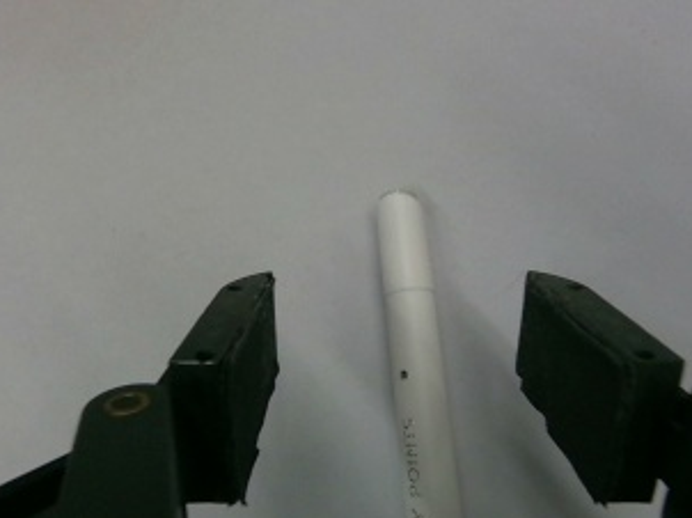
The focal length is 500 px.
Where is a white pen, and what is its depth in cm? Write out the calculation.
Location: (418, 344)
Edges: (393, 375), (443, 369)
Size in pixels = √((443 - 393)² + (375 - 369)²) = 50 px
Real size ≈ 1.2 cm
Distance = focal length · real size / size in pixels = 500 · 1.2 / 50 = 12.0 cm
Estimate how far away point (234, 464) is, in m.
0.07
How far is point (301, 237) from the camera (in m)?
0.14
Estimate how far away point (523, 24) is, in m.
0.16
